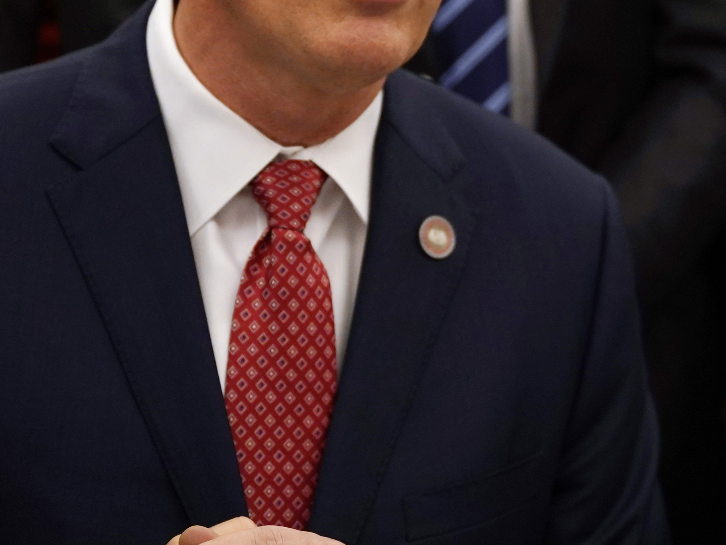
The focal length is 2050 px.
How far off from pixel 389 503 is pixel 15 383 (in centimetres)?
40

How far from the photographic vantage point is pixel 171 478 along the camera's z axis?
6.92ft

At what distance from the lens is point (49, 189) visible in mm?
2201

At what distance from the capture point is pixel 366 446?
2178 millimetres

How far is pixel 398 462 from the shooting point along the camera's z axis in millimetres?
2190

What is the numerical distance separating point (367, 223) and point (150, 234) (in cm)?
26

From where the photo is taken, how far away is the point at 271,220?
225cm

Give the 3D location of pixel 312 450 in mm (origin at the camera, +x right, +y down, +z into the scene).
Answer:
(-52, 188, 2205)

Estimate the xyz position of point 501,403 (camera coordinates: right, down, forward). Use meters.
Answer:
(0.15, 0.14, 2.28)

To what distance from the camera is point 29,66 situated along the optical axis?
2833mm

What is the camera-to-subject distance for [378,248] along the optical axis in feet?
7.49

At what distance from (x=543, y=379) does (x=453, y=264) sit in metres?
0.17

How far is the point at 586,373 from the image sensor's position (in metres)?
2.39

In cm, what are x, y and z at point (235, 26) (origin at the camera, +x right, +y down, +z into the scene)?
(-14, -27, 229)

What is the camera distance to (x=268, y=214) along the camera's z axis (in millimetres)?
2257

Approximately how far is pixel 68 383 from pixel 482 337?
0.46 m

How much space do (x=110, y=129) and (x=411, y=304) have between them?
14.8 inches

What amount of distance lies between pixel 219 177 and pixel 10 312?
270 mm
